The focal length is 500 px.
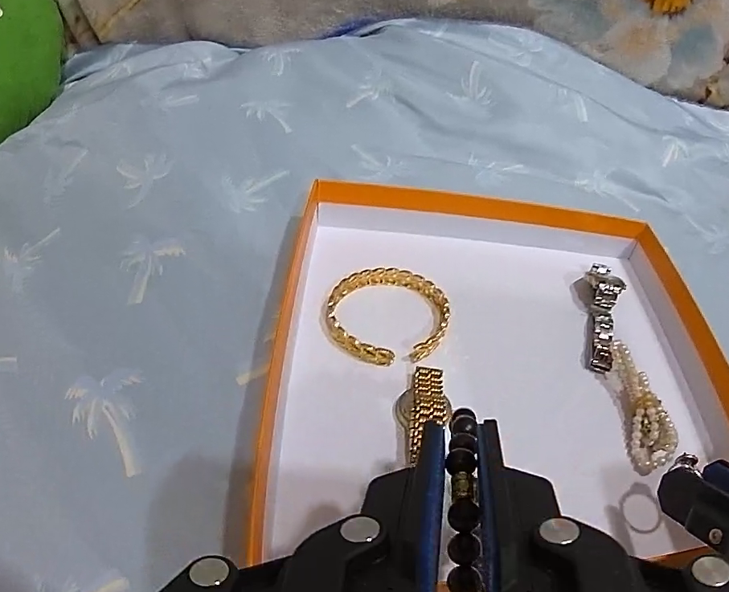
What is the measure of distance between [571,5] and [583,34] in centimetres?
3.5

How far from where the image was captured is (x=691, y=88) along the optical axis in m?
0.421

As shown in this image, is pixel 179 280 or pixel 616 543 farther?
pixel 179 280

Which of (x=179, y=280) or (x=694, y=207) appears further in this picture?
(x=694, y=207)

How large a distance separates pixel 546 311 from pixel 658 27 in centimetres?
35.1

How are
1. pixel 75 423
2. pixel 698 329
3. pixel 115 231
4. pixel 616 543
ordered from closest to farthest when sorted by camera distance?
1. pixel 616 543
2. pixel 75 423
3. pixel 698 329
4. pixel 115 231

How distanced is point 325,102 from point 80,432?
0.982 ft

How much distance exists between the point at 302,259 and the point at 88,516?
0.496 ft

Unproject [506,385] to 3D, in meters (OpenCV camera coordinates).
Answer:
(0.064, 0.041, 0.216)

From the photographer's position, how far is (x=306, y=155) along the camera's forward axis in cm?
33.3

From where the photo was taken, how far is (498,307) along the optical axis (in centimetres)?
25.2

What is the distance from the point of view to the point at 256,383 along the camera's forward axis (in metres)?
0.209

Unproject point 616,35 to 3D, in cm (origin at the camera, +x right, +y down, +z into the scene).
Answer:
(23.5, -26.1, 39.1)

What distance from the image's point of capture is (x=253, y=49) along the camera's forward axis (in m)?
0.431

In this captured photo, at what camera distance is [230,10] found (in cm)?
42.0

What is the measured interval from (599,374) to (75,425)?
9.69 inches

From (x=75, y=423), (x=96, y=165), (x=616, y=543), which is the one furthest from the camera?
(x=96, y=165)

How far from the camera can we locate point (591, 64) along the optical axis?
1.304 feet

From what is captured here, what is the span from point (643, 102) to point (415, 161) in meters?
0.243

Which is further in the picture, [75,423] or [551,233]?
[551,233]

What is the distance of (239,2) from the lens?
414mm

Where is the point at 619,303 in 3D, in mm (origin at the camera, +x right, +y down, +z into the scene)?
(148, 4, 261)

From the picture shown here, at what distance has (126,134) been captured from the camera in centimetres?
33.1
